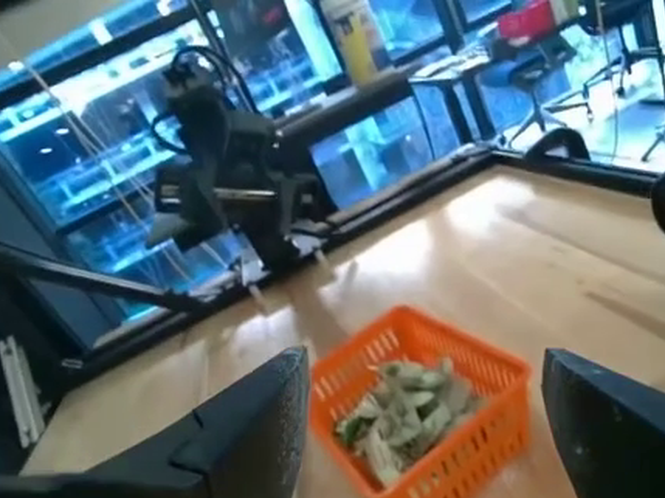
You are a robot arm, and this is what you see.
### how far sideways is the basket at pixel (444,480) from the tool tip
2.2 cm to the right

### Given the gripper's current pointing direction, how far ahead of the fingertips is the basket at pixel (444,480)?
11.6 cm

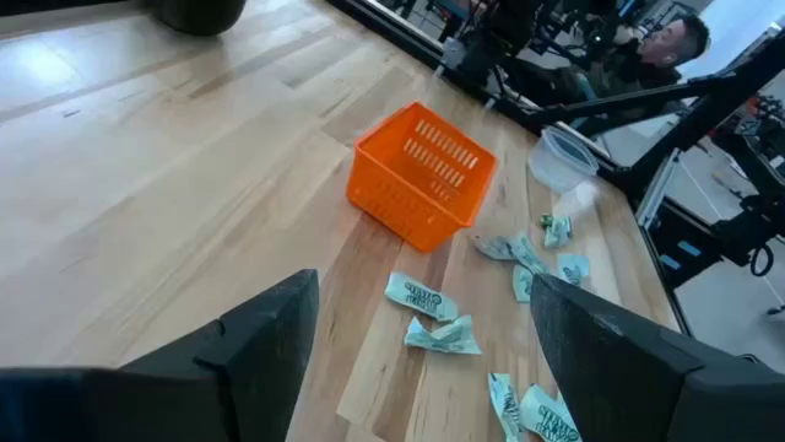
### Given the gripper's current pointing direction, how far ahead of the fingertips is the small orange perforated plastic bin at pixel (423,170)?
34.2 cm

